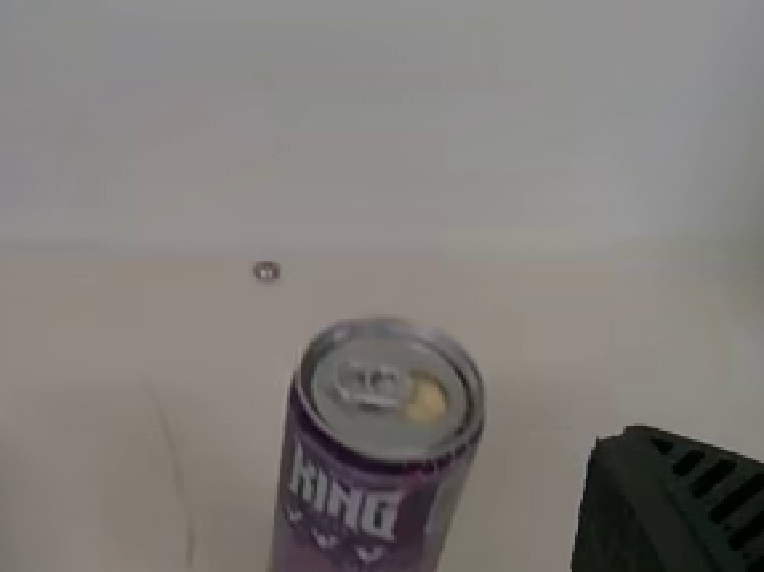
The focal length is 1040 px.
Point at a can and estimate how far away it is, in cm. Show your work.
Pixel: (384, 403)
Endpoints: (280, 483), (442, 537)
Span in the image = √((442 − 280)² + (537 − 483)²) = 171 px
Physical span ≈ 5.1 cm
Depth = focal length × physical span / span in the image = 1040 × 5.1 / 171 = 31.0 cm
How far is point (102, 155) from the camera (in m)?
0.511
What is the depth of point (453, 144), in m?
0.519
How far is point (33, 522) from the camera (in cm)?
43.4
